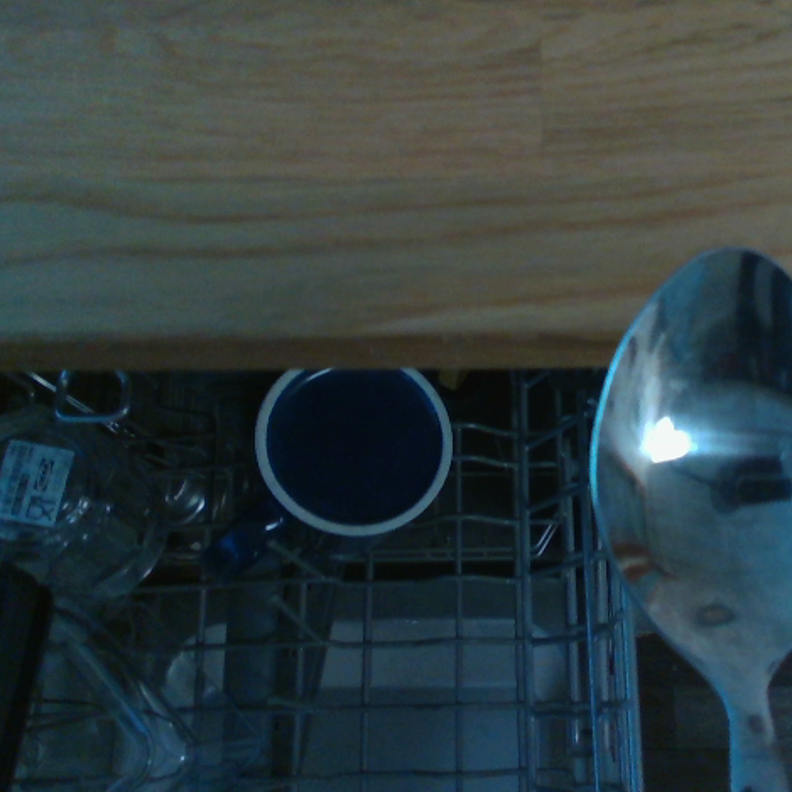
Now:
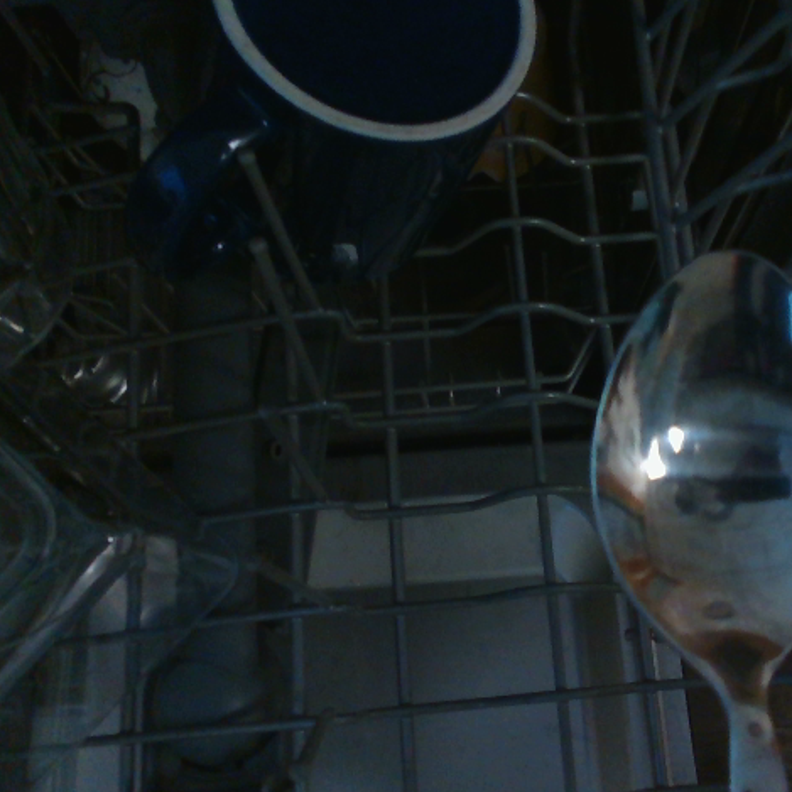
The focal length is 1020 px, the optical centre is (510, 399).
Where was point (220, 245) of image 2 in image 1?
[251, 565]
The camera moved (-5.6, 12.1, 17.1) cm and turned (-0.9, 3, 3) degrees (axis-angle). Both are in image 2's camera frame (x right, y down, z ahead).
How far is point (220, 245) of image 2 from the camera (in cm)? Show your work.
In image 1: (251, 565)
Lens distortion: small
Corrected for the turn = (251, 565) rotated by (0.9, -3, -3) degrees = (203, 566)
Shift in y = 566 - 245 = 321 px
Pixels from centre = 566 - 399 = 167 px
Depth = (focal length · move down - pixels from centre · move ahead) / shift = (1020 · 12.1 - 167 · 17.1) / 321 = (12342 - 2855.7) / 321 = 9486.3 / 321 = 29.6 cm
